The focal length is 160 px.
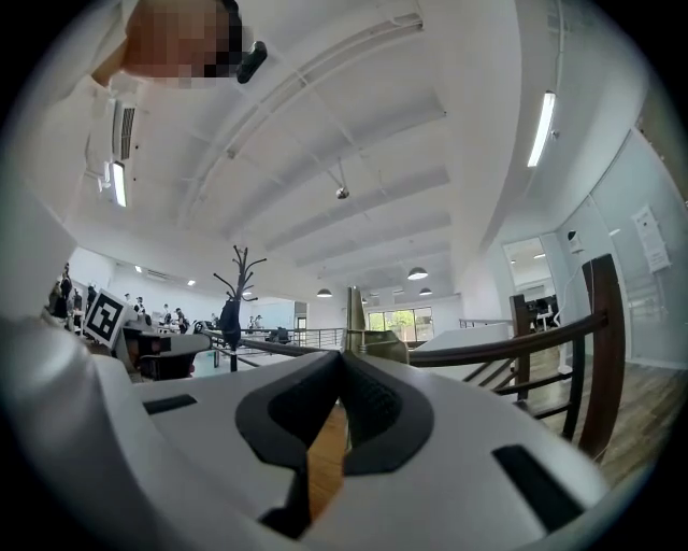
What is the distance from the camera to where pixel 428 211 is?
12.080 feet

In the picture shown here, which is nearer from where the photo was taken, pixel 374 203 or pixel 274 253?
pixel 374 203

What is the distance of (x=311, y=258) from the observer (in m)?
5.84

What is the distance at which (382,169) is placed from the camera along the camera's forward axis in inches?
106.62

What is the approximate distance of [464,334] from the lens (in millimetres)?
1704

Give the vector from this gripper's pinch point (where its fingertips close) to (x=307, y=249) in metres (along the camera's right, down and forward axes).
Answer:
(-1.189, -0.867, 5.256)

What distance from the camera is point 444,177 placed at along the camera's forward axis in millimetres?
2739

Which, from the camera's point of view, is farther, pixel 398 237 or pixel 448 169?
pixel 398 237

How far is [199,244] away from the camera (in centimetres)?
403.9

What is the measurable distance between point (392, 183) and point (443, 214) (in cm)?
178.4

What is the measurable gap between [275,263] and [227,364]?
4.93 m

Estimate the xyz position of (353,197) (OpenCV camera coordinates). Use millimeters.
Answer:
(213, -1679, 3402)

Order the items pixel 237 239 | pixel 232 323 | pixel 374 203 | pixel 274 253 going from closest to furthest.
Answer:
pixel 232 323, pixel 374 203, pixel 237 239, pixel 274 253

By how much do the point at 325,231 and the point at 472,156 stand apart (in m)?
3.77

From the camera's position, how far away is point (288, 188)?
2.91m

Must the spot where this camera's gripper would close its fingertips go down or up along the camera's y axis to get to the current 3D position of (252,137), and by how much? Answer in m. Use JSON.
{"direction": "up", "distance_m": 1.944}

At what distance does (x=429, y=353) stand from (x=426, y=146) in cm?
310.7

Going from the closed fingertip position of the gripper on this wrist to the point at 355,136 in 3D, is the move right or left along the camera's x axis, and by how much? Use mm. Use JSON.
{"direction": "right", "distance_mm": 186}

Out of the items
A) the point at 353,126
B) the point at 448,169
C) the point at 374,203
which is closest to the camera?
the point at 353,126

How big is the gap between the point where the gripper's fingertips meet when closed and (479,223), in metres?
2.83

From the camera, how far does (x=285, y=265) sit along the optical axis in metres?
6.08

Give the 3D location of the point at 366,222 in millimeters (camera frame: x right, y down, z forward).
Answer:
(596, -1353, 4172)

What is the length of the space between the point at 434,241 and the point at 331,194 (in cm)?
350.5

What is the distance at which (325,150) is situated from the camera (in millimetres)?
2294

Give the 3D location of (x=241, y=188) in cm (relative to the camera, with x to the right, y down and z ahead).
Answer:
(-210.9, -174.4, 281.5)

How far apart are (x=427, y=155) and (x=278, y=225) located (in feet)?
12.76

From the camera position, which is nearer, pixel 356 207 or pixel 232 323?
pixel 232 323
